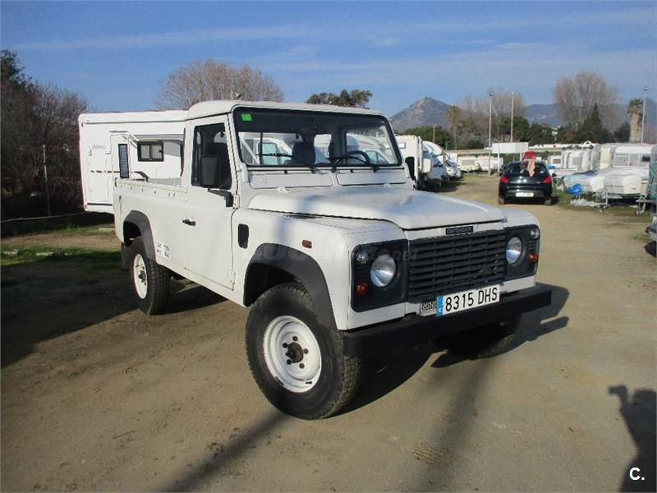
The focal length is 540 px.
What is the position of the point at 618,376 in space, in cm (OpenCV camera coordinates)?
(237, 106, 441)

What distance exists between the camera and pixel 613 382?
4297 mm

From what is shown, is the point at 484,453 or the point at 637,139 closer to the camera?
the point at 484,453

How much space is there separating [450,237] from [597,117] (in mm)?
80517

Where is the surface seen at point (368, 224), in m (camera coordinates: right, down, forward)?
(0.25, -0.14, 3.40)

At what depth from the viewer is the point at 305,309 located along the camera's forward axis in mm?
3438

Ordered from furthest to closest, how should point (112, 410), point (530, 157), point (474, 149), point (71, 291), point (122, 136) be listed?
1. point (474, 149)
2. point (530, 157)
3. point (122, 136)
4. point (71, 291)
5. point (112, 410)

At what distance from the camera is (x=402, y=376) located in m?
4.42

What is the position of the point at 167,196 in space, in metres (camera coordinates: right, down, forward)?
(-1.63, -0.50, 5.49)

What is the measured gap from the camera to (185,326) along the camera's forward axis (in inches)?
228

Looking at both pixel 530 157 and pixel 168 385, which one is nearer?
pixel 168 385

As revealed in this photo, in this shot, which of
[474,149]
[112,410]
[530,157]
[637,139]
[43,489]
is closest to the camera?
[43,489]

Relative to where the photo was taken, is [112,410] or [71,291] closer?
[112,410]

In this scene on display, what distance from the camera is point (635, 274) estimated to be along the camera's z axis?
834 cm

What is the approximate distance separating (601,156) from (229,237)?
25790mm

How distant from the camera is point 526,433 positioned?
3.50 meters

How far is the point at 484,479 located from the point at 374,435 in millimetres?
752

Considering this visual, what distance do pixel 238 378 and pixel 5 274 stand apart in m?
5.86

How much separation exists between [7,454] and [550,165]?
39.9m

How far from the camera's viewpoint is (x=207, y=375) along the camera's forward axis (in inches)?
177

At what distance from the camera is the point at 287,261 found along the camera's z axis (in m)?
3.51

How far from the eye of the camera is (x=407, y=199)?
4.21 metres

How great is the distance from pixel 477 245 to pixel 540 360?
1.64 metres
